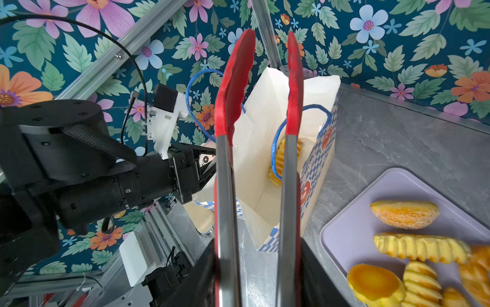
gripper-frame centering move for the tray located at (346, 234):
Right 21.7 cm, down 27.0 cm.
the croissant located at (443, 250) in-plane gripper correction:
Right 33.1 cm, down 19.9 cm.
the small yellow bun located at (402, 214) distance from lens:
34.5 cm.
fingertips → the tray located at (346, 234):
40.8 cm.
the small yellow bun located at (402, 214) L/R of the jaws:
Right.
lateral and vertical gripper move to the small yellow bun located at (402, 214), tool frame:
Right 29.5 cm, down 17.9 cm.
